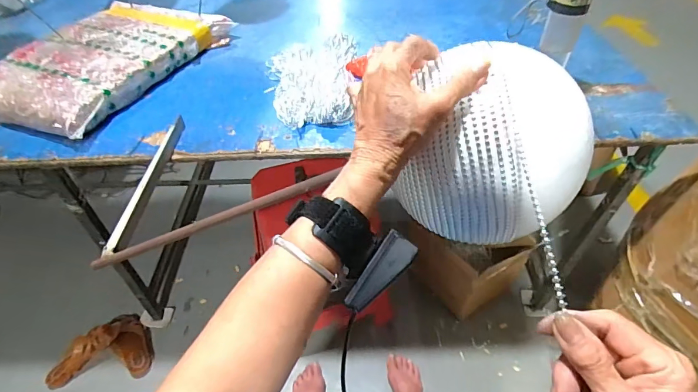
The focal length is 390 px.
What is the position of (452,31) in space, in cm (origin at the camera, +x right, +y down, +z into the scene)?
(28.7, -45.8, 109.2)

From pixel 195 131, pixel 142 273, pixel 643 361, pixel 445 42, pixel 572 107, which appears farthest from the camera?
pixel 142 273

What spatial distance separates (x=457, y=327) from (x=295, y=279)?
108.5cm

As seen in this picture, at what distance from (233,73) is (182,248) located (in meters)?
0.782

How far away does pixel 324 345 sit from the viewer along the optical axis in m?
1.139

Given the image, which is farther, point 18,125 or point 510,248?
point 510,248

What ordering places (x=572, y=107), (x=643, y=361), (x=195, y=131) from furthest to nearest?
(x=195, y=131), (x=572, y=107), (x=643, y=361)

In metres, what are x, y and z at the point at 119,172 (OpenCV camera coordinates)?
(-1.049, -0.109, 1.796)

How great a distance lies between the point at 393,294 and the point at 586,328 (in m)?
1.033

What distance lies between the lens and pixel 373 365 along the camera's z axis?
3.755 feet

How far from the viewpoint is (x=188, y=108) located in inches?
32.79

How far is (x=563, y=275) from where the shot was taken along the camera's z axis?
1.132 metres

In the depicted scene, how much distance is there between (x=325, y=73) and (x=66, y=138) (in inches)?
21.29

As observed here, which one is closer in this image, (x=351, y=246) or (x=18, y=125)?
(x=351, y=246)

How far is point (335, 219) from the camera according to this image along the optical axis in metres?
0.282

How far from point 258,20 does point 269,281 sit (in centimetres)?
111.8

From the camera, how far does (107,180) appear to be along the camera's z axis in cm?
174.6

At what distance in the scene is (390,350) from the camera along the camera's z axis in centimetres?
117.5

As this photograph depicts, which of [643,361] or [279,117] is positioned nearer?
[643,361]

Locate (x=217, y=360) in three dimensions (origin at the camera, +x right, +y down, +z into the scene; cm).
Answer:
(-8.1, 10.0, 24.0)

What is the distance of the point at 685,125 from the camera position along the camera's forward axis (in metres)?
0.742

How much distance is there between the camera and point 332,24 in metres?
1.160

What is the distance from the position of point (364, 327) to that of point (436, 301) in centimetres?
25.6
